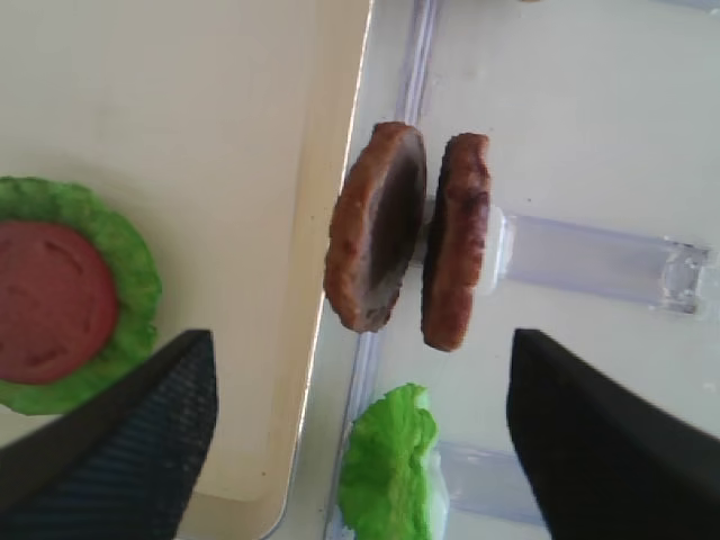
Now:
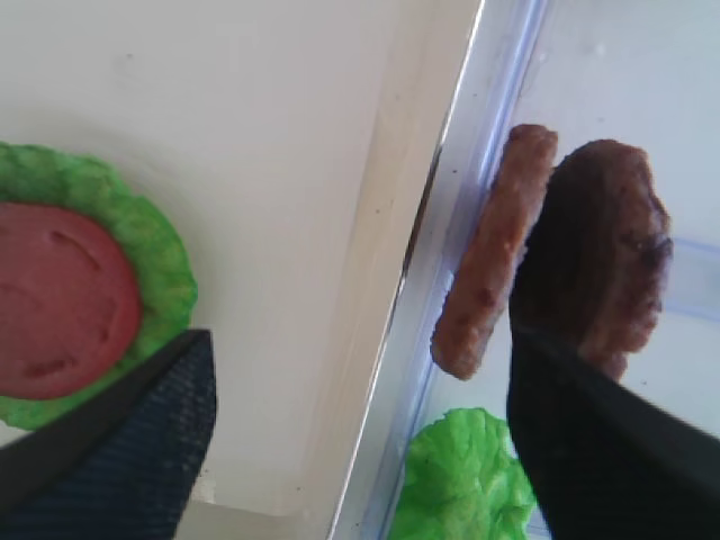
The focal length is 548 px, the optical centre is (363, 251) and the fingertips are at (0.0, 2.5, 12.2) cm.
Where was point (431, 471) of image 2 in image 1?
[377, 450]
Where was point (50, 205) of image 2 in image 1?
[44, 221]
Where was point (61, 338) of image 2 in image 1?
[53, 330]
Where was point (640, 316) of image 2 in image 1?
[467, 253]
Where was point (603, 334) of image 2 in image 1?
[445, 273]
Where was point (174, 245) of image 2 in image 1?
[141, 250]
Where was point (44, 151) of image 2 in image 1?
[40, 181]
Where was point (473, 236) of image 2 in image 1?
[338, 201]
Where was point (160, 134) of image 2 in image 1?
[133, 166]
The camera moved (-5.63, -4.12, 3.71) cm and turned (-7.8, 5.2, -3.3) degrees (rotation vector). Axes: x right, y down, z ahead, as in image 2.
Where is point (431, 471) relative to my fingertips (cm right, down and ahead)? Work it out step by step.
Same point in image 1: (377, 450)
Lens distortion: small
With the camera's turn undone = (377, 450) rotated by (7.8, -5.2, 3.3) degrees = (319, 369)
Disparity in x = 319 - 431 = -112 px
Pixels from centre = 319 - 363 = -44 px
Depth = (focal length · move right - pixels from centre · move ahead) / disparity = (548 · (-5.63) - (-44) · 3.71) / (-112) = (-3085.24 - (-163.24)) / (-112) = -2922 / (-112) = 26.1 cm
Right of the camera = (x - centre x) · depth / focal length = (431 - 363) · 26.1 / 548 = 3.2 cm
Down from the camera = (y - centre y) · depth / focal length = (471 - 251) · 26.1 / 548 = 10.5 cm
Offset = (right, down, depth) - fingertips = (3.2, 10.5, 26.1) - (0.0, 2.5, 12.2) = (3.2, 8.0, 13.9) cm
Would closing now pinch that exact spot? no
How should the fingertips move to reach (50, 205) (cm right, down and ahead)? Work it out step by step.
Same point in image 1: (44, 221)
Lens distortion: small
With the camera's turn undone = (44, 221) rotated by (7.8, -5.2, 3.3) degrees = (-29, 119)
Disparity in y = 119 - 205 = -86 px
Pixels from centre = 119 - 251 = -132 px
Depth = (focal length · move down - pixels from centre · move ahead) / disparity = (548 · (-4.12) - (-132) · 3.71) / (-86) = (-2257.76 - (-489.72)) / (-86) = -1768.04 / (-86) = 20.6 cm
Right of the camera ≈ -11.6 cm
Down from the camera ≈ -1.7 cm
Offset = (right, down, depth) - fingertips = (-11.6, -1.7, 20.6) - (0.0, 2.5, 12.2) = (-11.6, -4.2, 8.4) cm
Would closing now pinch that exact spot? no
